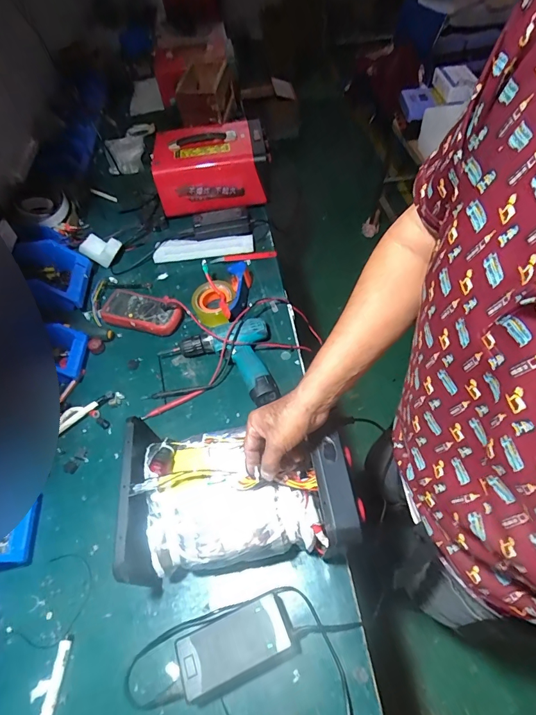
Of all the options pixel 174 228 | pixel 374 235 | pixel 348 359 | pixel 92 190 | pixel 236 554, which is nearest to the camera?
pixel 348 359

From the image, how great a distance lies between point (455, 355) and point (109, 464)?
64.2 centimetres

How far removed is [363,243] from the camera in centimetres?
241.2

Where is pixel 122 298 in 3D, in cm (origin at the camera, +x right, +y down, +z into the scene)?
(-33.2, -13.3, 88.5)

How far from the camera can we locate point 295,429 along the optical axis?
483mm

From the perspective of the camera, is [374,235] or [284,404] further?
[374,235]

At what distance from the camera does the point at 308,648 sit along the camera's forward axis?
0.537 meters

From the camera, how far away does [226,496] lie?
0.559 m

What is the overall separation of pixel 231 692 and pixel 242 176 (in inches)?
42.45

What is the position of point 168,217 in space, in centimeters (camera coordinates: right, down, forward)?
(-28.4, -39.7, 110.7)

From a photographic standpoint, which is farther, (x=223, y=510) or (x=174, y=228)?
(x=174, y=228)

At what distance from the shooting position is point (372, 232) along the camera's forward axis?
87.33 inches

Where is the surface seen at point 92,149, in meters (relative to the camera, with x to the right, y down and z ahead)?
(-0.571, -0.675, 1.262)

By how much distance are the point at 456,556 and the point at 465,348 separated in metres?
0.243

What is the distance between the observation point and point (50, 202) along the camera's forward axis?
1048 millimetres

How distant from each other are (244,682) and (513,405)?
531 mm

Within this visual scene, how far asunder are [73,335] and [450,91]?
159.0 centimetres

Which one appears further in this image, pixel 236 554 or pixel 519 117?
pixel 236 554

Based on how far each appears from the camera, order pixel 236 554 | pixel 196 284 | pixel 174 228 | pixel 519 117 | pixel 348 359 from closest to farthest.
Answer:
pixel 519 117 < pixel 348 359 < pixel 236 554 < pixel 196 284 < pixel 174 228

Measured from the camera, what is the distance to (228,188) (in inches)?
41.86

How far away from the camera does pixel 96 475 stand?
27.71 inches

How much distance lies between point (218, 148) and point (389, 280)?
81.8cm

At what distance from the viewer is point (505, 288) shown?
0.743 feet
